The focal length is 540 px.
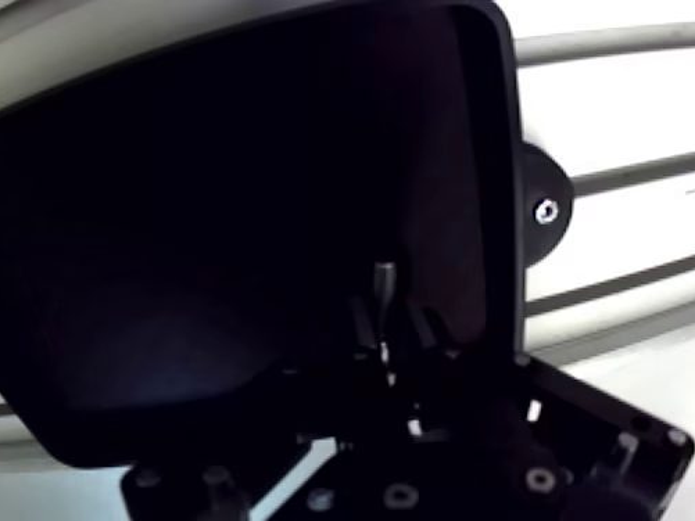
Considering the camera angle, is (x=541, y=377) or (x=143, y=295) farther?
(x=143, y=295)

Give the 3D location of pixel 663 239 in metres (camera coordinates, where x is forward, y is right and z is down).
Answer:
(0.190, 0.130, -0.009)

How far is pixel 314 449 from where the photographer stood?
212 mm

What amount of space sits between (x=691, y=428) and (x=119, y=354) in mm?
302

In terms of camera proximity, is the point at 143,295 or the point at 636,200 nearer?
the point at 143,295

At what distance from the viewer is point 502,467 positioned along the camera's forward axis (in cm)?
8.9

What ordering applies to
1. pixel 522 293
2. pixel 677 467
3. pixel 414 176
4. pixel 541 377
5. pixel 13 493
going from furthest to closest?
pixel 13 493, pixel 522 293, pixel 414 176, pixel 541 377, pixel 677 467

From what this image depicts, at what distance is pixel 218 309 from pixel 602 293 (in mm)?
154

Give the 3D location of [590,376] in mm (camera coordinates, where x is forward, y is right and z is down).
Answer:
(214, 108, 50)

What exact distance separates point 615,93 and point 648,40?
0.96 inches

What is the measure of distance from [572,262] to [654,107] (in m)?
0.066

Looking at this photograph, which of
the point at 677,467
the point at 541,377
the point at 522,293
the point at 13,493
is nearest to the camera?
the point at 677,467

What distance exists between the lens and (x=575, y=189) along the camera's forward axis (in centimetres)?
17.7

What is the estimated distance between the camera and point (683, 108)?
0.159m

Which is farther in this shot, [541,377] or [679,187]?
[679,187]

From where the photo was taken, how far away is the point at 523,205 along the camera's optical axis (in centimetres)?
15.9

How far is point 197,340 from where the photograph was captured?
17.0 centimetres

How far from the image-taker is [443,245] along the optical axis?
0.163 meters

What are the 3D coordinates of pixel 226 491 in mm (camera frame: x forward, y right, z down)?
(95, -23, 45)

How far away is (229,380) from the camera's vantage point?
181 mm

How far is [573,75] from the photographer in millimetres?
151

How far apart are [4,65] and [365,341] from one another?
136 mm

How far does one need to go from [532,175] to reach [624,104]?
0.045 metres
